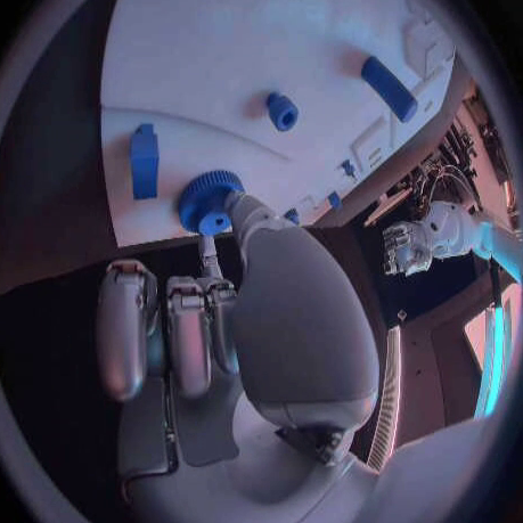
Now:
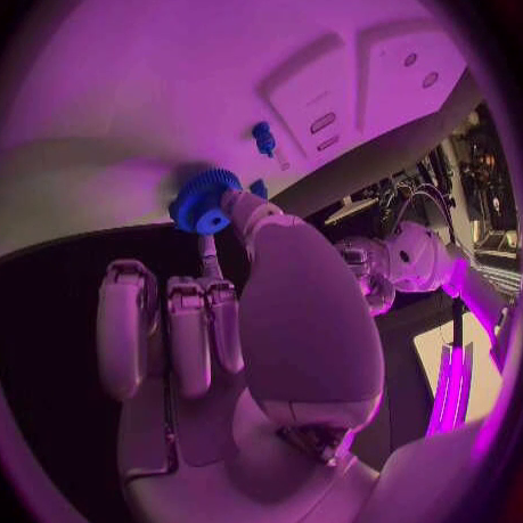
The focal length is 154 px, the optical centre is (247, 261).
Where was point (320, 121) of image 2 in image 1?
[373, 153]
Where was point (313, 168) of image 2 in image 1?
[364, 178]
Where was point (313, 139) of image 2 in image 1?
[369, 162]
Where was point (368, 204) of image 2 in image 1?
[403, 196]
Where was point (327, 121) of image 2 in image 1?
[376, 152]
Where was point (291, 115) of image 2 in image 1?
[362, 155]
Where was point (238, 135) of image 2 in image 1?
[336, 167]
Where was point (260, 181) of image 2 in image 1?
[335, 193]
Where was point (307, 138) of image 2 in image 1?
[366, 163]
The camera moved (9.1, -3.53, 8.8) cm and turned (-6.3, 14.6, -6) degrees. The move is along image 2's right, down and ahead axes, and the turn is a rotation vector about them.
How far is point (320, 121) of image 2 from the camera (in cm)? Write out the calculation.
Match in image 1: (373, 153)
Lens distortion: too large to triangulate
Estimated depth ~ 9.6 cm
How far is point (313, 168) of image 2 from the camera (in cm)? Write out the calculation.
Match in image 1: (364, 178)
Lens distortion: too large to triangulate
Estimated depth ~ 19.5 cm
